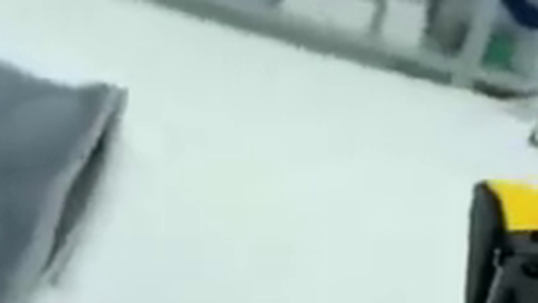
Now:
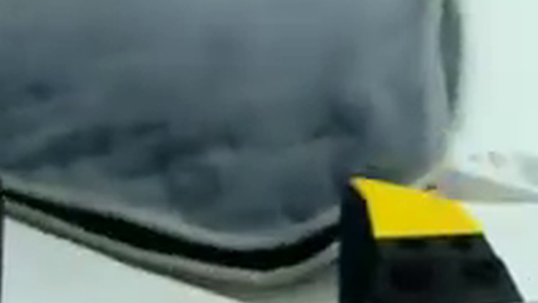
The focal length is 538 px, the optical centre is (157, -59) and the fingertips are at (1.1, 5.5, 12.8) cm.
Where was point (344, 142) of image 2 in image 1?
out of view
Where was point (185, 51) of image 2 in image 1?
out of view
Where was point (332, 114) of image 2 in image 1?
out of view
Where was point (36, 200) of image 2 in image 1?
out of view
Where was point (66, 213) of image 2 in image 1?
out of view
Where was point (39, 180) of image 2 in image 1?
out of view
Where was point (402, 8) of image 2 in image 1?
[51, 139]
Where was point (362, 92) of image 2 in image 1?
out of view
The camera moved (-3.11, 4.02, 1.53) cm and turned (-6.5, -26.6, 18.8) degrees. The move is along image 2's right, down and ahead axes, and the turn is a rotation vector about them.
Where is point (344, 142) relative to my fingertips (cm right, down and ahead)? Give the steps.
Match in image 1: out of view, so can't triangulate
Depth by eye ~ 18.5 cm
Right of the camera ~ 7.1 cm
Down from the camera ~ 7.6 cm
From the fingertips = (right, down, depth) - fingertips = (7.1, 7.6, 18.5) - (1.1, 5.5, 12.8) = (6.0, 2.1, 5.7) cm
Between the fingers? no
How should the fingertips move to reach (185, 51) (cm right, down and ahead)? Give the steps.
Match in image 1: out of view, so can't triangulate
Depth by eye ~ 30.2 cm
Right of the camera = (x - centre x) * depth / focal length = (185 - 157) * 30.2 / 538 = 1.6 cm
Down from the camera = (y - centre y) * depth / focal length = (51 - (-59)) * 30.2 / 538 = 6.2 cm
From the fingertips = (right, down, depth) - fingertips = (1.6, 6.2, 30.2) - (1.1, 5.5, 12.8) = (0.5, 0.7, 17.4) cm
Between the fingers? no
